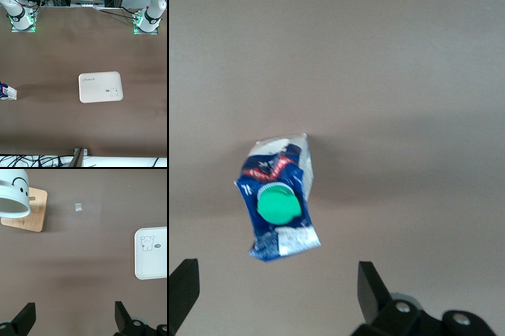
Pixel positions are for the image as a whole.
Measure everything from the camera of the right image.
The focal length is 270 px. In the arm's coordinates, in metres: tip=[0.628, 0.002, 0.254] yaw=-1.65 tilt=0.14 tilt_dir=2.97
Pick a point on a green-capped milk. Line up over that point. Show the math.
Green-capped milk: at (278, 205)
Spot straight below the gripper: (285, 222)
Gap right in the picture ≈ -0.006 m
Gap up in the picture ≈ 0.015 m
Picture right, in the arm's axes = (cos(yaw), sin(yaw)) = (cos(-1.65), sin(-1.65)) = (-0.079, -0.997)
Picture up, in the arm's axes = (-sin(yaw), cos(yaw)) = (0.997, -0.079)
Move = gap right · picture right + gap up · picture up = -0.006 · (-0.079, -0.997) + 0.015 · (0.997, -0.079) = (0.015, 0.005) m
Target = tip + move = (0.628, 0.002) + (0.015, 0.005) = (0.643, 0.007) m
Length of the move = √(0.015² + 0.005²) = 0.016 m
Lined up before the move (within 0.02 m)? 0.016 < 0.02, so yes
